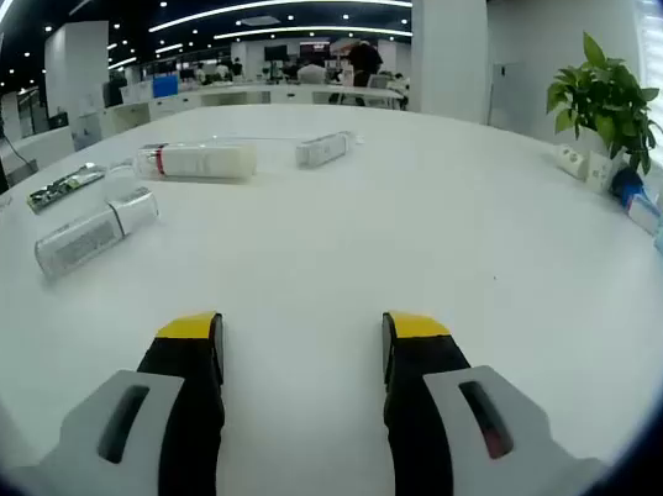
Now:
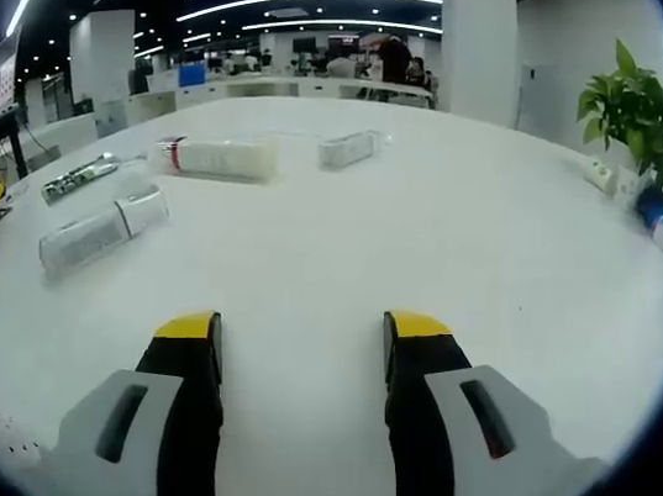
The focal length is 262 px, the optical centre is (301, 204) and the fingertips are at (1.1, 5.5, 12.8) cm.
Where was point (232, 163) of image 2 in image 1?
[215, 166]
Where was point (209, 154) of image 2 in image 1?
[193, 158]
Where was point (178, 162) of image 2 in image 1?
[162, 167]
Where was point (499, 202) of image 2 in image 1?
[473, 197]
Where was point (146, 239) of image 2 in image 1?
[139, 240]
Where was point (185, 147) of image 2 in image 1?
[169, 152]
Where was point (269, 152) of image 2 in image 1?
[250, 154]
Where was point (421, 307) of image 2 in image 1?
[417, 308]
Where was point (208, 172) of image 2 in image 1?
[192, 175]
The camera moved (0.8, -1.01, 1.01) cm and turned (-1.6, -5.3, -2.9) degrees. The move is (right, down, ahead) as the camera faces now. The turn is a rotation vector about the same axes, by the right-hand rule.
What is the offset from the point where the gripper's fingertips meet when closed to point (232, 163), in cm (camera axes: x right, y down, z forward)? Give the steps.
Match in image 1: (215, 166)
Lens distortion: too large to triangulate
Depth by eye ≈ 27.8 cm
Right of the camera ≈ -7.5 cm
Down from the camera ≈ -4.5 cm
From the fingertips = (right, down, depth) - fingertips = (-7.5, -4.5, 27.8) - (1.1, 5.5, 12.8) = (-8.6, -10.0, 15.0) cm
Between the fingers? no
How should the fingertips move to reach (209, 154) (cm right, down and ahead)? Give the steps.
Match in image 1: (193, 158)
Lens distortion: too large to triangulate
Depth by eye ≈ 28.1 cm
Right of the camera ≈ -10.5 cm
Down from the camera ≈ -5.6 cm
From the fingertips = (right, down, depth) - fingertips = (-10.5, -5.6, 28.1) - (1.1, 5.5, 12.8) = (-11.6, -11.1, 15.3) cm
Between the fingers? no
